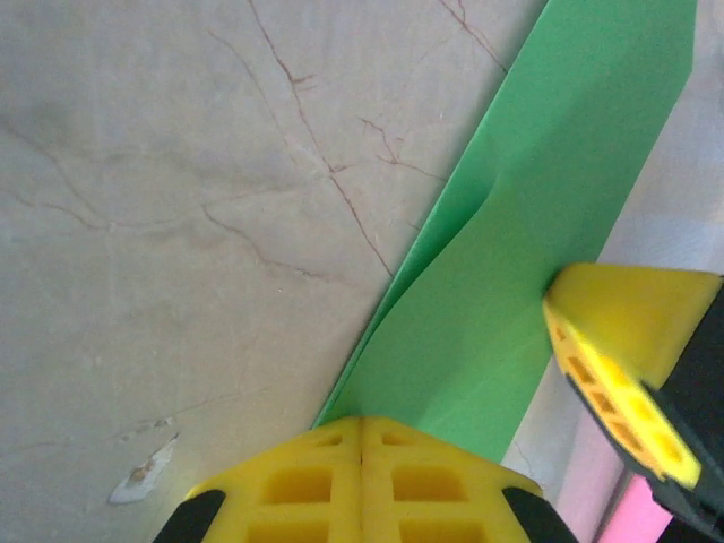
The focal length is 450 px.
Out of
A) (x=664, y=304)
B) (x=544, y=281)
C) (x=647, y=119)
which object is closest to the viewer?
(x=664, y=304)

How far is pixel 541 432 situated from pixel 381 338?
11.7cm

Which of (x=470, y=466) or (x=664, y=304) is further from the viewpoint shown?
(x=664, y=304)

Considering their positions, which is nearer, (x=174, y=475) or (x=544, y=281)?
(x=174, y=475)

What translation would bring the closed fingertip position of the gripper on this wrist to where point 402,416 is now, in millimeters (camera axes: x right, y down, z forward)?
(10, -1, 11)

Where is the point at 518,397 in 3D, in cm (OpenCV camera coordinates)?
(5.4, 4.2, 14.7)

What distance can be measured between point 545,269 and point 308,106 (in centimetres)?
9.7

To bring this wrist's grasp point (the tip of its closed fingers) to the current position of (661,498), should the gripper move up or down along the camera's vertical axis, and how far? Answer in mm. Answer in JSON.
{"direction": "down", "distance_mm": 36}

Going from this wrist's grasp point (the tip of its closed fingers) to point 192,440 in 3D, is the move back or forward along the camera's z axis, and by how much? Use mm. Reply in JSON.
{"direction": "back", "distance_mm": 25}

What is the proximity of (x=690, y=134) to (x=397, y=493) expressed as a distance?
211 mm

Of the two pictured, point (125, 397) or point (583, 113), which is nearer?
point (125, 397)

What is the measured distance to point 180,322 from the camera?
6.1cm

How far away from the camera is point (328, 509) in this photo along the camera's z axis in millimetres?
59

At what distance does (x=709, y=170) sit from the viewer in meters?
0.236

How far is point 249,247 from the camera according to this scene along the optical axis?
0.065 m

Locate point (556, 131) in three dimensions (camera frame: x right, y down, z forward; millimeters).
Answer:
(52, -37, 115)

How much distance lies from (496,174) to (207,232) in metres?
0.069

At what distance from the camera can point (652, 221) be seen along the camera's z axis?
19.3cm

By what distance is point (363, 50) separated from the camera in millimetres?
69

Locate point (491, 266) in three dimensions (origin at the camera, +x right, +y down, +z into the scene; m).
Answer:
(0.034, -0.002, 0.113)

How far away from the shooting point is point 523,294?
0.422 feet

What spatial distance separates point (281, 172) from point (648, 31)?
13.7 cm

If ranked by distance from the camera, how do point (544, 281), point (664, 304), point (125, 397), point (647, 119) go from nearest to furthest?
point (125, 397), point (664, 304), point (544, 281), point (647, 119)

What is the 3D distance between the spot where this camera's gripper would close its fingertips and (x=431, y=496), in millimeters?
24

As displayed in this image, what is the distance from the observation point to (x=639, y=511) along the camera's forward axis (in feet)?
0.957

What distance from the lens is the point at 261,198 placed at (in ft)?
0.211
